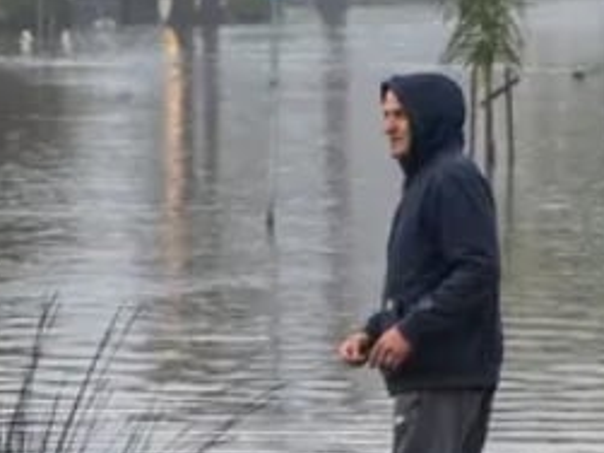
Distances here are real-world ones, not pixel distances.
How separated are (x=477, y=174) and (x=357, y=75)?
1884 inches

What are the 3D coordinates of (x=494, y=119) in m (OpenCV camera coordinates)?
(2.05, -1.14, 42.49)

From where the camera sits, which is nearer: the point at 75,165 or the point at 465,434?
the point at 465,434

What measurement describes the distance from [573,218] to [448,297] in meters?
17.2

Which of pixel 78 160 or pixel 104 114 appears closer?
pixel 78 160

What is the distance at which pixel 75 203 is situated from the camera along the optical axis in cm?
3055

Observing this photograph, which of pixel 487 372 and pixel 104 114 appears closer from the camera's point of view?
pixel 487 372

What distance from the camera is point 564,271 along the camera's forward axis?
24.0m

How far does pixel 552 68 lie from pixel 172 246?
35.6 meters

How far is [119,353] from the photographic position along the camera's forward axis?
19077 millimetres

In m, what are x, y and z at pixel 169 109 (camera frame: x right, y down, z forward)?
(-1.59, -1.40, 47.86)

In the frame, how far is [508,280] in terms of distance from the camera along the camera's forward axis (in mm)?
23322

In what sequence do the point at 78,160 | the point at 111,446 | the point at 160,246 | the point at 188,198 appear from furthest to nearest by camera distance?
the point at 78,160 → the point at 188,198 → the point at 160,246 → the point at 111,446

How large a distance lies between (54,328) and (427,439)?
8.96 m

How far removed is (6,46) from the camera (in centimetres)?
7924

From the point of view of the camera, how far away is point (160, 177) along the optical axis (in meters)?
33.8

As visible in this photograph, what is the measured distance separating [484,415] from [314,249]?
1415 centimetres

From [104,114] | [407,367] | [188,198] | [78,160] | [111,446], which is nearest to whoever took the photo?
[407,367]

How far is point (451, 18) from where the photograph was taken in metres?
37.7

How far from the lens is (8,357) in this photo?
740 inches

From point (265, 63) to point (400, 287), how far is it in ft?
184

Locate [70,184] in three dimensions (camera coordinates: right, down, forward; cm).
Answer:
(-191, -35, 3303)

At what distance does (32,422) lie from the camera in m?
15.6
